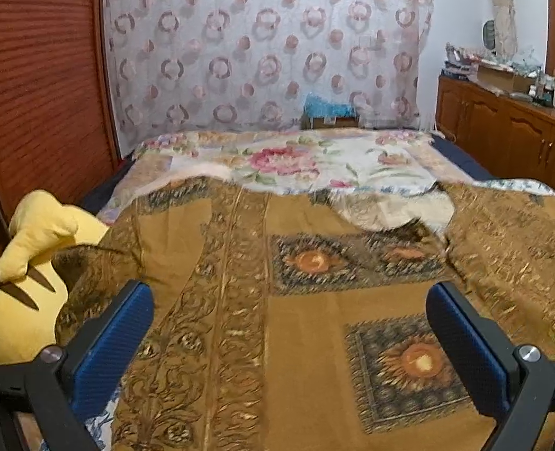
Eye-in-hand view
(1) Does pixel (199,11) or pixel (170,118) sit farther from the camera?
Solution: pixel (170,118)
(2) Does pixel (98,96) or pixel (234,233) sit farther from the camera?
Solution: pixel (98,96)
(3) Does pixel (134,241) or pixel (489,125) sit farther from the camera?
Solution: pixel (489,125)
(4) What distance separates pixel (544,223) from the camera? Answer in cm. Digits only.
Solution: 33.3
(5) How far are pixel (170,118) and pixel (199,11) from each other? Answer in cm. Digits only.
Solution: 74.2
